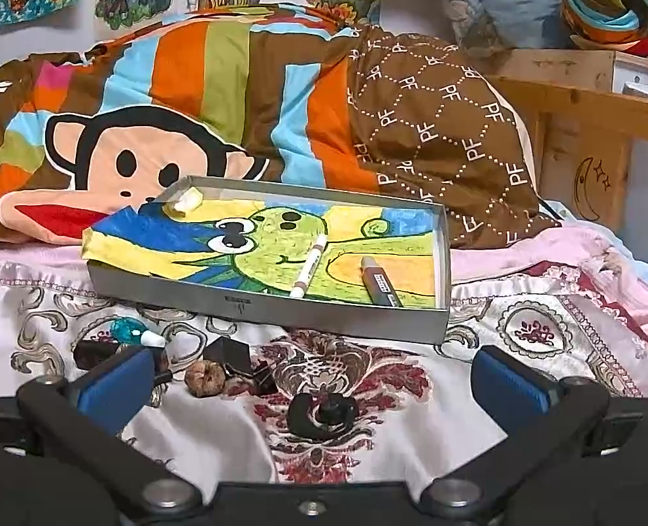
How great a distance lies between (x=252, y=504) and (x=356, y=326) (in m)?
0.389

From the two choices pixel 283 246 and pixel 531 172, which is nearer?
pixel 283 246

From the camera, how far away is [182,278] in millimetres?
509

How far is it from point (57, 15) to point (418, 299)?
1.511 metres

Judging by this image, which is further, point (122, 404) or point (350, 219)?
point (350, 219)

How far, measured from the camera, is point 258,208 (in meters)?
0.671

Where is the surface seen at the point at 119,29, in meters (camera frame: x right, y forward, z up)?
(-0.635, 1.321, 0.723)

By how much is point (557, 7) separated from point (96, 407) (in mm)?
1127

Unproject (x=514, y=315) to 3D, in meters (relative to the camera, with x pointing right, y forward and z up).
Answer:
(0.187, 0.460, -0.053)

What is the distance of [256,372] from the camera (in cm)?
38.3

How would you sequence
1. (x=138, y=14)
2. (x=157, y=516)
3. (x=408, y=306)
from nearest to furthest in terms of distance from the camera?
(x=157, y=516), (x=408, y=306), (x=138, y=14)

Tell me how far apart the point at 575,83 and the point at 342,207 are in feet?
1.654

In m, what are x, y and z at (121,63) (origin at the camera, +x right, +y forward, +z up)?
(-0.371, 0.801, 0.366)

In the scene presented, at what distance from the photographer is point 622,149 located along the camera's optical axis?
62.3 centimetres

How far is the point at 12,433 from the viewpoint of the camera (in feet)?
0.247

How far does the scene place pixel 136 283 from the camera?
47.7 cm

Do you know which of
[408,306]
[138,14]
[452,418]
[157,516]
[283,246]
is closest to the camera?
[157,516]

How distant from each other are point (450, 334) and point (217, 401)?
0.217 metres

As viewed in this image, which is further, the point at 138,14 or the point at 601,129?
the point at 138,14

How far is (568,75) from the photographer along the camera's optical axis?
2.589ft

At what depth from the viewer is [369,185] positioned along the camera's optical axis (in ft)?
2.316

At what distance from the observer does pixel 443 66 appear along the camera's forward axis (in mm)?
786

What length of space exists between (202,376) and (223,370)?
0.022 m
